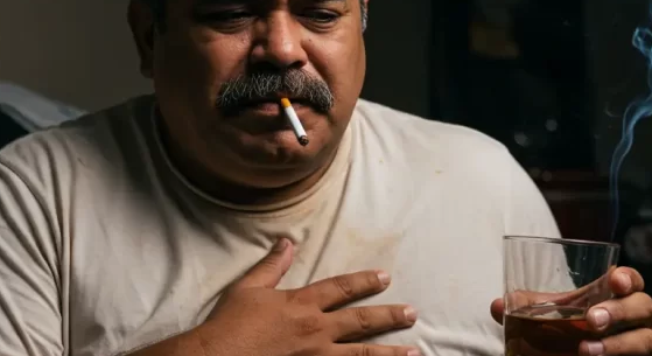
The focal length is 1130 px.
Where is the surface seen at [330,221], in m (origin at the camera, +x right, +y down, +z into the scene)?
(0.01, 0.06, 1.47)

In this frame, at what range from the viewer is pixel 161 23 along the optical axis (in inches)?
57.1

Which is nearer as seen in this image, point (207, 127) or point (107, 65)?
point (207, 127)

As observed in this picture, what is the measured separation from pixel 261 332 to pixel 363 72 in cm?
37

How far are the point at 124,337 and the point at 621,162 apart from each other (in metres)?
1.83

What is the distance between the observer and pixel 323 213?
1.48m

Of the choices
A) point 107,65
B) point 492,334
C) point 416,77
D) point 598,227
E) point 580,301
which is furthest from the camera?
point 416,77

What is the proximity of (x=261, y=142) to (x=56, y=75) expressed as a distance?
6.56 ft

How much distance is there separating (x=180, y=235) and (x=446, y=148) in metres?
0.40

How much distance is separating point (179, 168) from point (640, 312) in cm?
62

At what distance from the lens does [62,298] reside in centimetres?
139

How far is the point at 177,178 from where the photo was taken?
1477 mm

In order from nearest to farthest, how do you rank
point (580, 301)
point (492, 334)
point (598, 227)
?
point (580, 301) → point (492, 334) → point (598, 227)

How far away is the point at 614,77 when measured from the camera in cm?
304

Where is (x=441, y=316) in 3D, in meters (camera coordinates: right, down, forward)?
(0.14, 0.17, 1.43)

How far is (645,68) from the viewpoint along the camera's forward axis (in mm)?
2954

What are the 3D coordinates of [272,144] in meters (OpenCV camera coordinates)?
(-0.06, -0.04, 1.36)

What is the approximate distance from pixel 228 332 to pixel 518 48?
92.9 inches

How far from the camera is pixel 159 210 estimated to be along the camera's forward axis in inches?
57.1

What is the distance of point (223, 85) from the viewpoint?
1366mm

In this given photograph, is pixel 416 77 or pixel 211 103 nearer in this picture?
pixel 211 103

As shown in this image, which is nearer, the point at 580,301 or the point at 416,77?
the point at 580,301

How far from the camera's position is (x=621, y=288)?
1.21 meters
